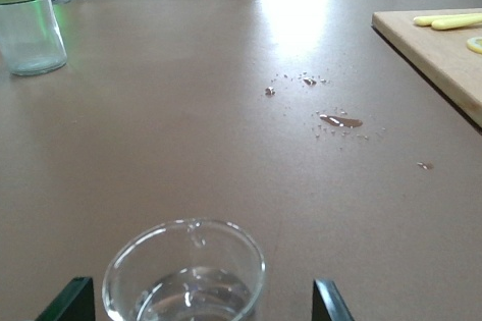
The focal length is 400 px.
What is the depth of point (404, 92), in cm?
36.3
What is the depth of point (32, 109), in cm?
38.2
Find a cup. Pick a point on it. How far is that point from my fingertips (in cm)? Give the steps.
Where the fingertips would meet: pixel (206, 289), depth ~ 16.4 cm
Cup: pixel (183, 286), depth ~ 18.4 cm
Forward = object depth - fingertip depth = 18.4 - 16.4 = 2.0 cm
Right of the fingertips ~ -1.2 cm
Down from the fingertips ~ 0.6 cm
Total distance = sqrt(forward**2 + right**2 + down**2) = sqrt(2.0**2 + (-1.2)**2 + 0.6**2) = 2.4 cm
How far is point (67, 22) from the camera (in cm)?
70.8
